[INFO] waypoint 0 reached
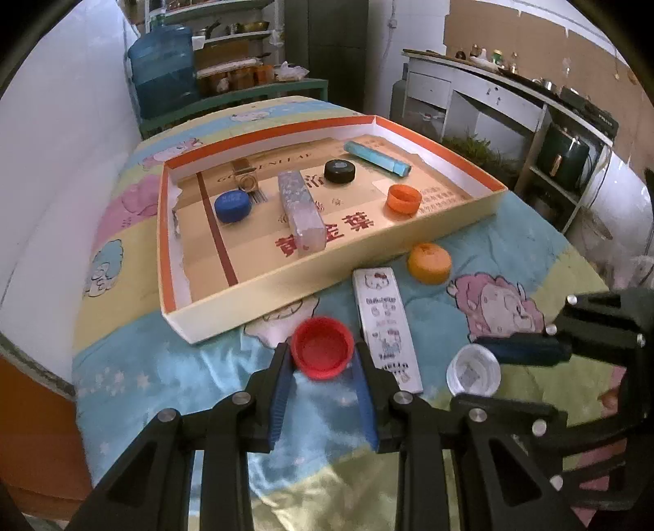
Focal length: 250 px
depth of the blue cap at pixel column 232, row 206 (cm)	17.8
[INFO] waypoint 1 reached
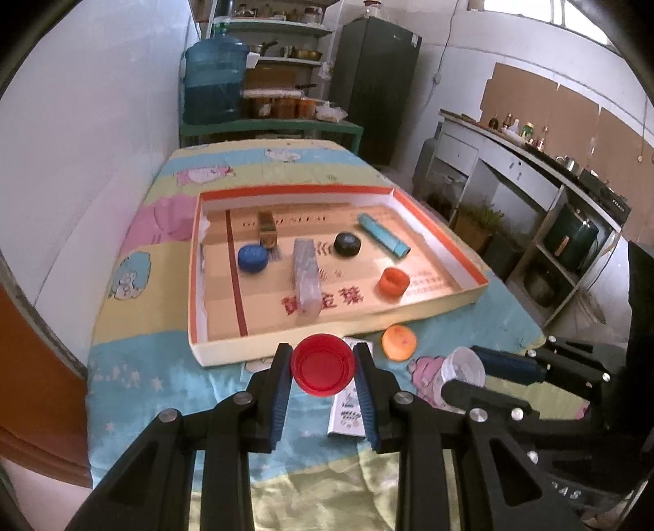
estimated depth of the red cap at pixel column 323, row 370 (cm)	11.4
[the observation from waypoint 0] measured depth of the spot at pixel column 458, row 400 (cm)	9.7
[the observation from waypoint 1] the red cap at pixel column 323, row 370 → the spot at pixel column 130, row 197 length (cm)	37.6
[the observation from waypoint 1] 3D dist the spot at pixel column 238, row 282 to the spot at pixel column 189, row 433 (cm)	17.1
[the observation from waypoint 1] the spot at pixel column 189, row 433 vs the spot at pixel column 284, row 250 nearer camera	spot at pixel column 189, row 433
